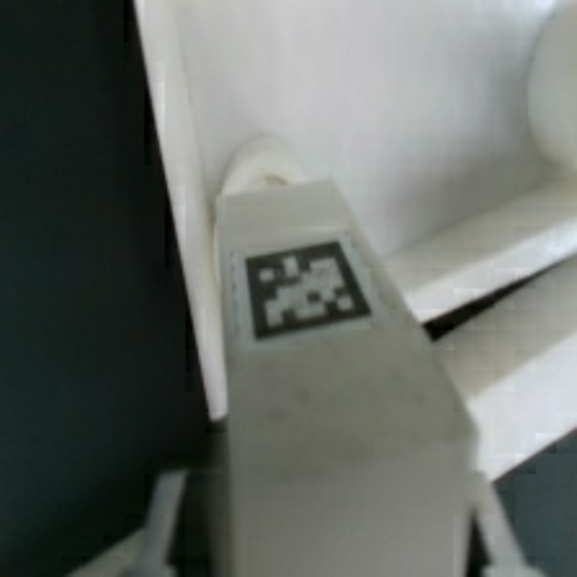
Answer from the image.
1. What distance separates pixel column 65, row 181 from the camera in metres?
0.138 meters
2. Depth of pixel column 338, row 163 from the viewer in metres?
0.144 meters
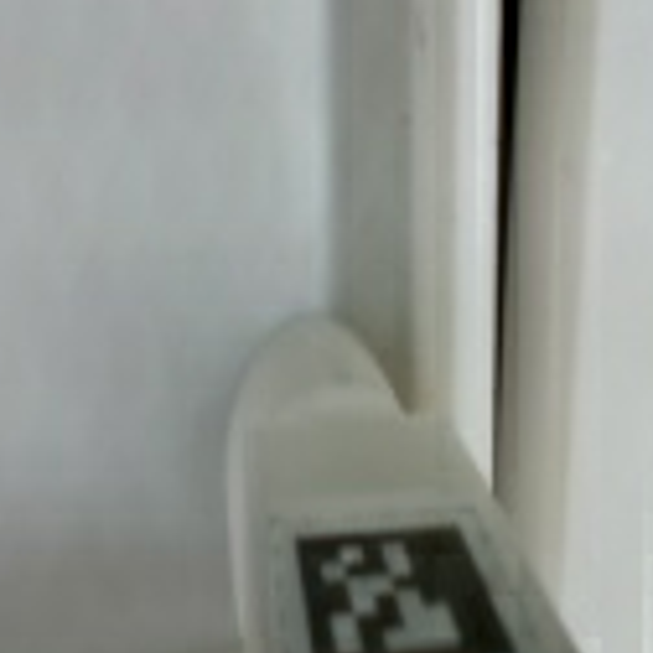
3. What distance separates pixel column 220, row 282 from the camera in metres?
0.145 meters
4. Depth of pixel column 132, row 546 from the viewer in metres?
0.148 meters
